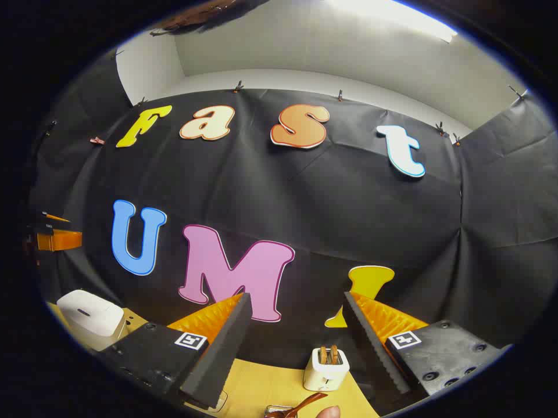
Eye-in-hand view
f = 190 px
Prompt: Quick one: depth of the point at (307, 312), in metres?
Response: Roughly 0.495 m.

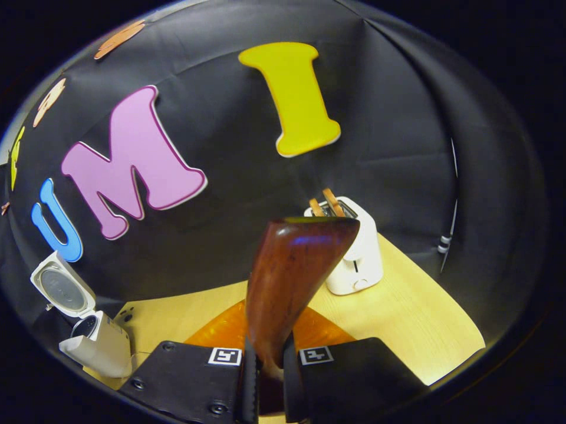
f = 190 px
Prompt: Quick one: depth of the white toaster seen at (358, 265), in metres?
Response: Roughly 0.307 m.

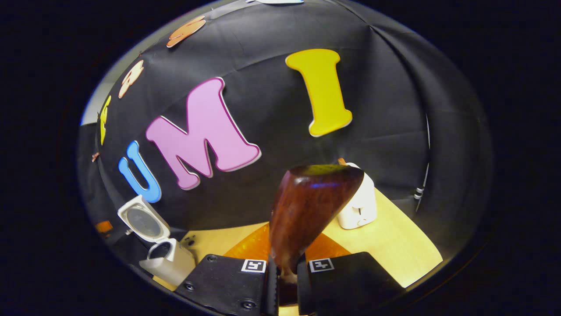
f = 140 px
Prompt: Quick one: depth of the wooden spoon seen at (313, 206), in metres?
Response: Roughly 0.055 m.

